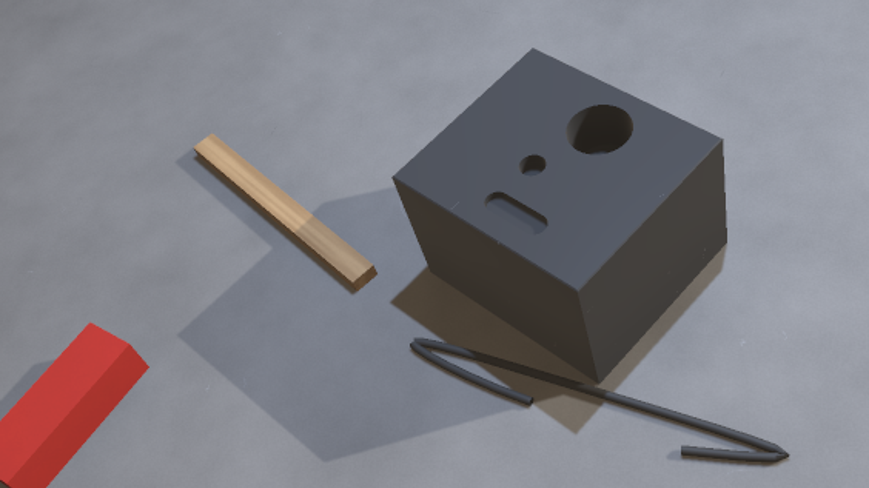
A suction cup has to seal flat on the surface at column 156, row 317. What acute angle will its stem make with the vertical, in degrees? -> 0
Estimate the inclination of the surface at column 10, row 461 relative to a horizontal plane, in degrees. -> 0
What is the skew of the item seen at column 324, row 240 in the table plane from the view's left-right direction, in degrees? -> 49
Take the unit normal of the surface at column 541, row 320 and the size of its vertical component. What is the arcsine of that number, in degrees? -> 0
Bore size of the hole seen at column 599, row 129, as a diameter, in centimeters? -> 2
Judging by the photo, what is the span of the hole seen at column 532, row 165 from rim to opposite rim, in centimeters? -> 1
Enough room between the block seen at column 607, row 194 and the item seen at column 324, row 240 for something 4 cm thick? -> No.
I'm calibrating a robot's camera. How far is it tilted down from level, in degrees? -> 50
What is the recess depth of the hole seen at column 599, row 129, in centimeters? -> 2
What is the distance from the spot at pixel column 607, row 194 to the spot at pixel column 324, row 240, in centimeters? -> 13
